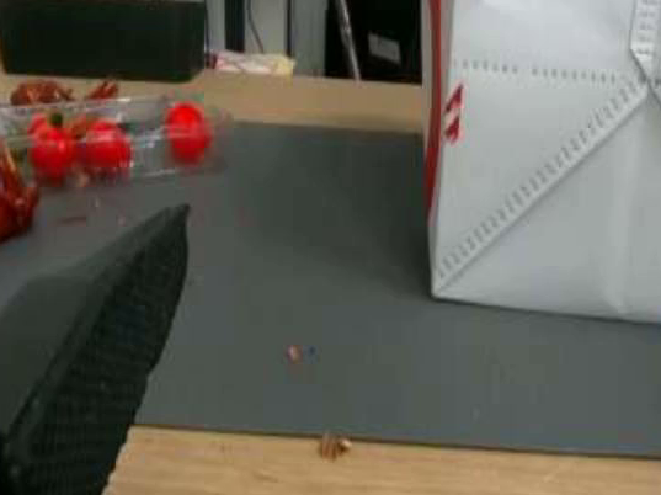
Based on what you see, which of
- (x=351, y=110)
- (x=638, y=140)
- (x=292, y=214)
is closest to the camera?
(x=638, y=140)

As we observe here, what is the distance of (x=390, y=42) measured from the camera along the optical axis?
258.7cm

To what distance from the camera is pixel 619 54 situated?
0.867ft

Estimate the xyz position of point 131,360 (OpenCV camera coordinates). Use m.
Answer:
(-0.032, 0.014, 0.101)

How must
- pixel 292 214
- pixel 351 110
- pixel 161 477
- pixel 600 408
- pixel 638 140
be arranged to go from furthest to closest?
pixel 351 110 → pixel 292 214 → pixel 638 140 → pixel 600 408 → pixel 161 477

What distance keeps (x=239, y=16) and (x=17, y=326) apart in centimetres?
145.9

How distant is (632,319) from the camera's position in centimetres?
30.0

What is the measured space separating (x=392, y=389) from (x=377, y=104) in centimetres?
49.0

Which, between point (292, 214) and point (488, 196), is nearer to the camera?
point (488, 196)

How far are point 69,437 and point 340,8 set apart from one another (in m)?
2.627

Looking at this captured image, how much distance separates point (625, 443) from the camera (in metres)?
0.224

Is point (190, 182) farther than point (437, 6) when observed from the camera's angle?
Yes

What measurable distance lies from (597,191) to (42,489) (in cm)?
27.0

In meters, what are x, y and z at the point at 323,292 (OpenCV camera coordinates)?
(-0.003, 0.018, 0.322)

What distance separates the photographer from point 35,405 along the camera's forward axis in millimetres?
78

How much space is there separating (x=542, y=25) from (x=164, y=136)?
1.033 ft

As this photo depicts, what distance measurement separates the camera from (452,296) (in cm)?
31.3

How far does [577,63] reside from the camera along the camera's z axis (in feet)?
0.880

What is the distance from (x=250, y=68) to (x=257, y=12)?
92.3cm

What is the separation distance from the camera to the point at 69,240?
36.8 cm

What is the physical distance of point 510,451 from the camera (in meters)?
0.223

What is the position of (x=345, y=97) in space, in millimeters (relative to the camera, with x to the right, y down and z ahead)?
(20, -140, 728)

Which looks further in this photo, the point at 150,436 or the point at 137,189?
the point at 137,189
